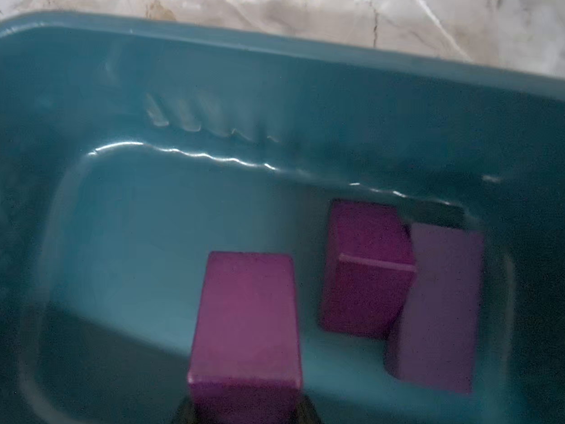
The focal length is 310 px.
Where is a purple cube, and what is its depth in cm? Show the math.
Position in the image: (244, 366)
Endpoints: (193, 342), (299, 347)
Size in the image = sqrt((299 - 193)^2 + (347 - 342)^2) = 106 px
Real size: about 3.0 cm
Distance = focal length * real size / size in the image = 310 * 3.0 / 106 = 8.8 cm
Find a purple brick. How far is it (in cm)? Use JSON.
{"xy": [431, 341], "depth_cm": 11.9}
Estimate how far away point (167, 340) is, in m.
0.146
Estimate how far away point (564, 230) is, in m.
0.108
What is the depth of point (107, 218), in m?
0.156
